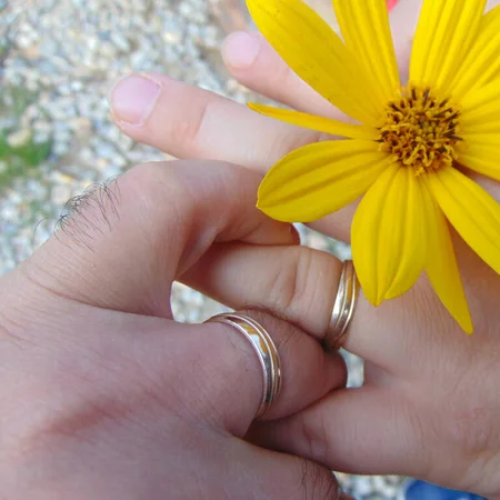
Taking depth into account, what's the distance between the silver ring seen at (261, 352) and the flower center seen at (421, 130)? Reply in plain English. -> Roughly 5.6 cm.
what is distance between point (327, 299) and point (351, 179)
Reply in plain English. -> About 3.5 cm.
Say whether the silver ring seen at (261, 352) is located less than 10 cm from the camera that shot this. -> No.
